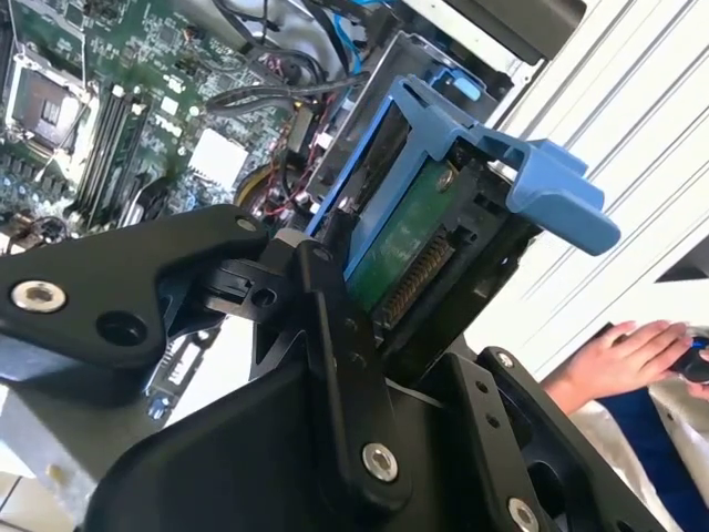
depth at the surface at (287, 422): 7.3 centimeters
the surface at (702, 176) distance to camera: 40.6 centimeters
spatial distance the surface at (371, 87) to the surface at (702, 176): 34.9 centimeters
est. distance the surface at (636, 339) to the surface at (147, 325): 68.9 centimeters
